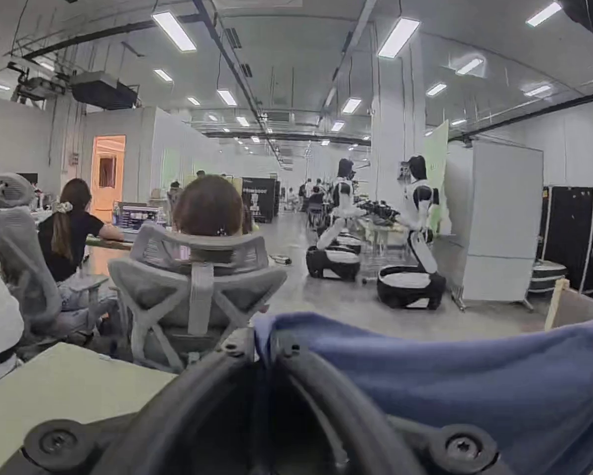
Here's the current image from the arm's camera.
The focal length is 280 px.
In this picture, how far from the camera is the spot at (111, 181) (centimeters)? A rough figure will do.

568 cm

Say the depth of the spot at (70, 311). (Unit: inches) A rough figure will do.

42 in

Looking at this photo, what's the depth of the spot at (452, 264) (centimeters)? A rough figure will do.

301 cm

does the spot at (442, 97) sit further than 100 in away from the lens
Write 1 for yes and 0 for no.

1

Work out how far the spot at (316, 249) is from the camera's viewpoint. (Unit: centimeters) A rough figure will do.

362 cm

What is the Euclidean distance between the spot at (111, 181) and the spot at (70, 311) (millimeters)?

5949 mm

